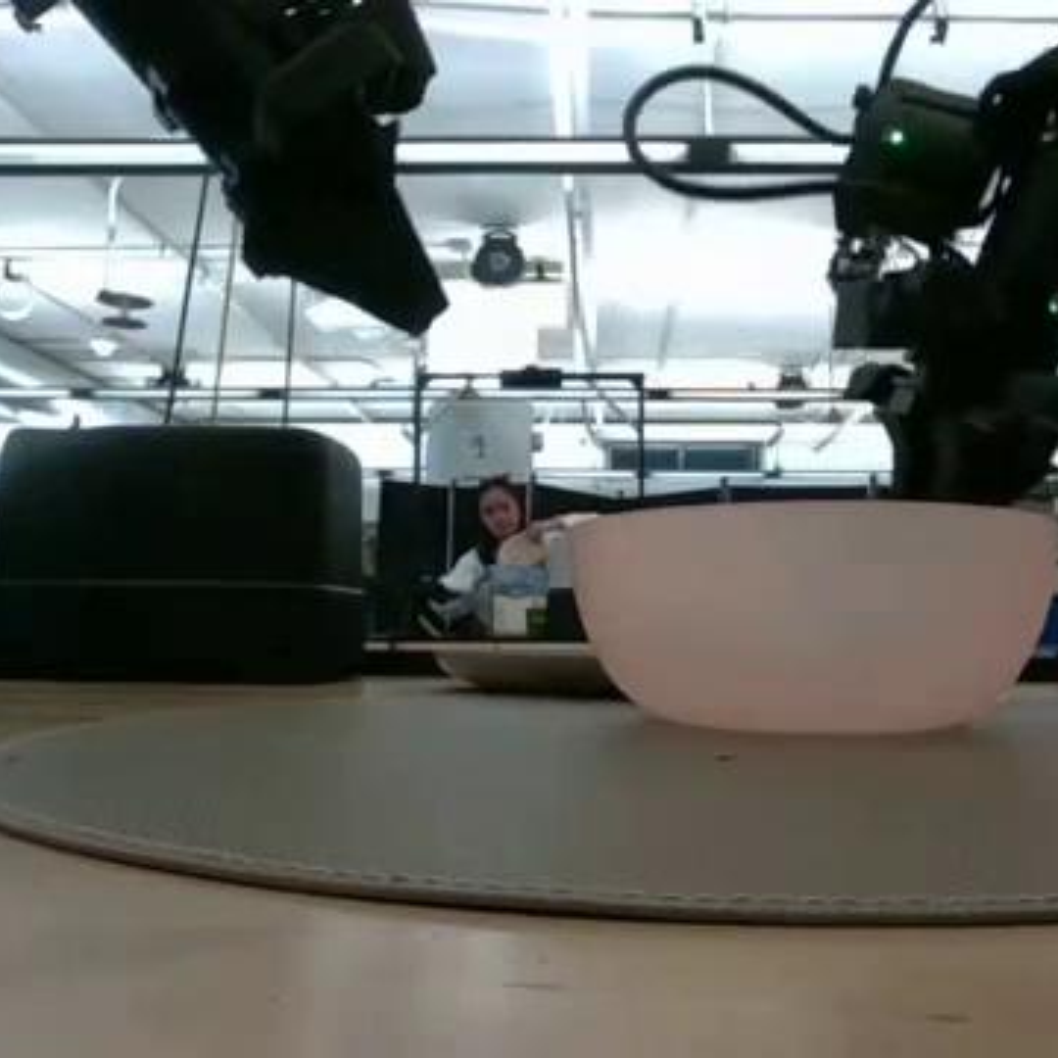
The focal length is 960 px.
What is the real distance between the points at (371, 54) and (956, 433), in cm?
28.8
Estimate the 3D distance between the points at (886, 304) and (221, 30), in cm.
29.8
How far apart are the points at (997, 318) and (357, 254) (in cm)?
28.5
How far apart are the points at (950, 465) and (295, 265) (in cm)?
31.8
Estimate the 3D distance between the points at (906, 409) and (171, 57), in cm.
36.9
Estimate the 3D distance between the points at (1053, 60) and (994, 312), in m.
0.114
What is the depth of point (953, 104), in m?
0.474
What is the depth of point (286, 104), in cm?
33.3
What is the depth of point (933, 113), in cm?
46.6
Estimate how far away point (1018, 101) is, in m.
0.444
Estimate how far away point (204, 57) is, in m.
0.387
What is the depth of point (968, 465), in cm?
45.0
